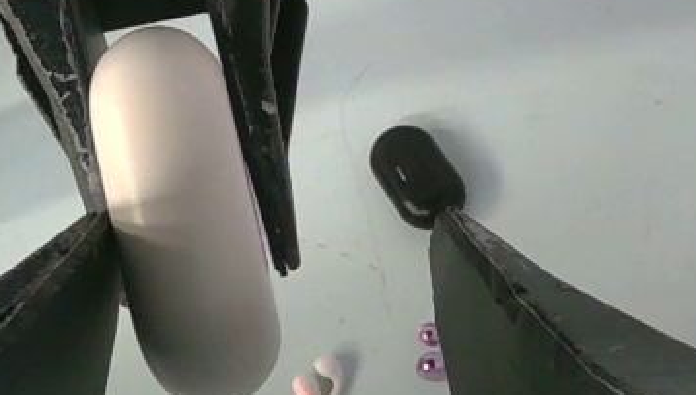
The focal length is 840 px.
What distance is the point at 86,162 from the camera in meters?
0.160

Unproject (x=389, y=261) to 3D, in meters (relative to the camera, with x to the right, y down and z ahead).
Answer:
(0.022, 0.035, 0.477)

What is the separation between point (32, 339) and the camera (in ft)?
0.299

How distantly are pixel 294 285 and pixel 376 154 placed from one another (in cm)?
8.9

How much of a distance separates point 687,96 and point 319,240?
0.221 metres

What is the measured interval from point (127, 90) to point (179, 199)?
20mm

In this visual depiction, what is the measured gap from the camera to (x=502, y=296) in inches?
4.12

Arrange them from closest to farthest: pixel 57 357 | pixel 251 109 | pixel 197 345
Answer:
pixel 57 357, pixel 197 345, pixel 251 109

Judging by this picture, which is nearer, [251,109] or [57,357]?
[57,357]

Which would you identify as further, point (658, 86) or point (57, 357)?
point (658, 86)

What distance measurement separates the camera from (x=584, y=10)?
516 millimetres

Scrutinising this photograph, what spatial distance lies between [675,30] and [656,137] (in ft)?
0.237

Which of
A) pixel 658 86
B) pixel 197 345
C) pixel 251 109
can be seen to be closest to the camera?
pixel 197 345

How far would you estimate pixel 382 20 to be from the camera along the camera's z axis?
0.551 meters

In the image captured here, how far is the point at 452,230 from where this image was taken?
0.135 metres

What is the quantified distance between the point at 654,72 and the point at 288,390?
0.272 meters

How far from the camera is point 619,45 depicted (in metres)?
0.500

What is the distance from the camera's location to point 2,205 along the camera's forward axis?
56.7cm

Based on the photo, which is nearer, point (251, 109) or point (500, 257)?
point (500, 257)

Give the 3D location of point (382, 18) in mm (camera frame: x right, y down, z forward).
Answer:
(22, -119, 552)

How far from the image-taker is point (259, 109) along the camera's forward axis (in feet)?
0.533

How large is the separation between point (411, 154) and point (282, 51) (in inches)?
11.21

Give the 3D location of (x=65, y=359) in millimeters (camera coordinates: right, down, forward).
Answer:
(-36, 20, 104)
